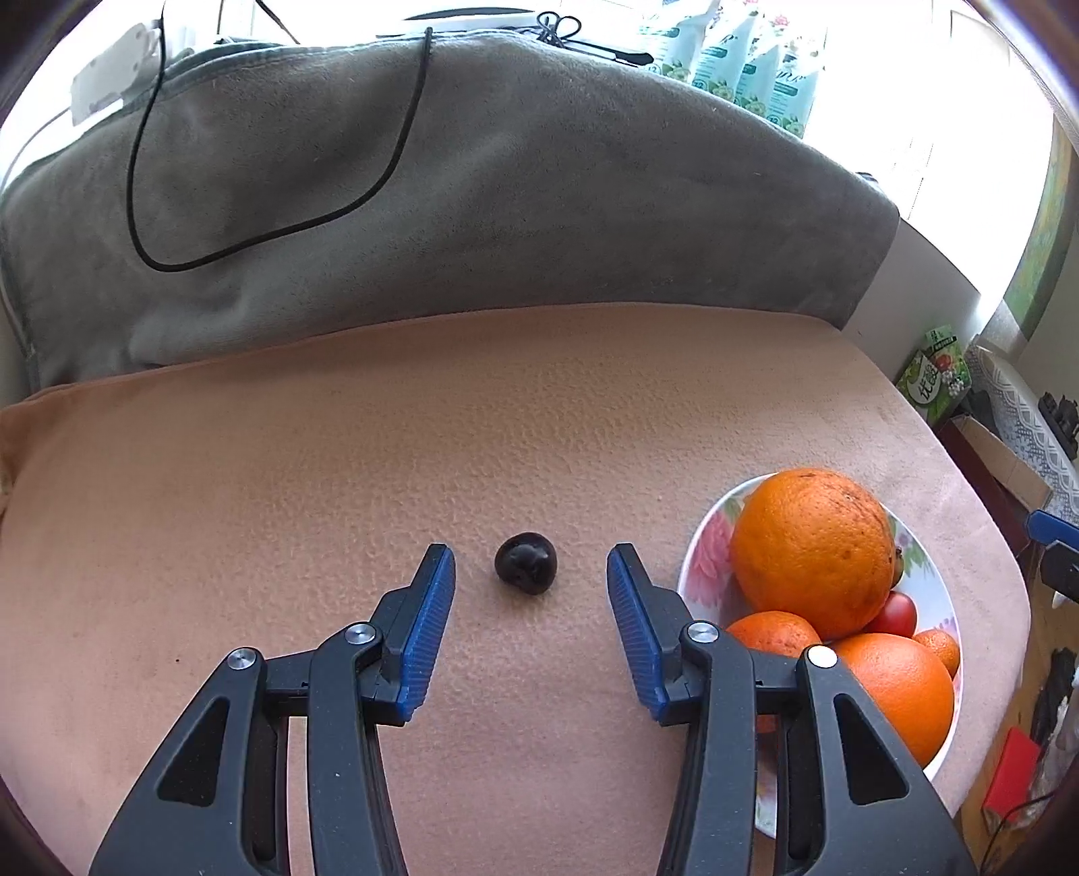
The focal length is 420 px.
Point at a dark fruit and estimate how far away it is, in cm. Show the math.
Position in the image: (526, 560)
Endpoints: (500, 547), (555, 574)
Apparent size = √((555 − 500)² + (574 − 547)²) = 61 px
Physical size ≈ 2.3 cm
Distance = focal length × physical size / apparent size = 420 × 2.3 / 61 = 15.8 cm
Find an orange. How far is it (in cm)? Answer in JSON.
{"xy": [810, 542], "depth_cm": 10.9}
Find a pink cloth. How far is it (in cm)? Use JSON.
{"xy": [193, 512], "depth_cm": 15.1}
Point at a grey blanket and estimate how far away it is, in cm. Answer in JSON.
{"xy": [552, 174], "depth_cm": 18.9}
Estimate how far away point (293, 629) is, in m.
0.131
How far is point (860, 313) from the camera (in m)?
0.397
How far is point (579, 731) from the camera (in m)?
0.122
